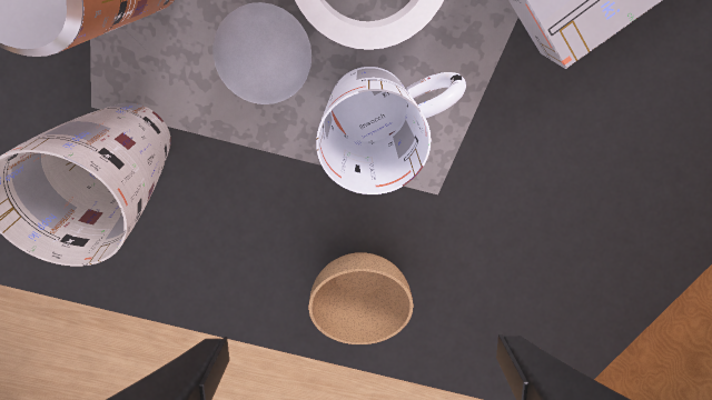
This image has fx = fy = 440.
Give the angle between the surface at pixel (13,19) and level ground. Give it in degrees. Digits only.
0
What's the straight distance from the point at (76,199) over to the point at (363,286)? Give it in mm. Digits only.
250
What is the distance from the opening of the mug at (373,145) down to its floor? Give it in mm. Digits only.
71
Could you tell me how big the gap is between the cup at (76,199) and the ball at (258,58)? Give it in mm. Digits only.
67
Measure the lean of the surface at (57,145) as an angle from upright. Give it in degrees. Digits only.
2
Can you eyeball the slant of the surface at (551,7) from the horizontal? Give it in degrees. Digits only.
0
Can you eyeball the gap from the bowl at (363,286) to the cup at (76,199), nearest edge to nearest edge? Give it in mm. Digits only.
148
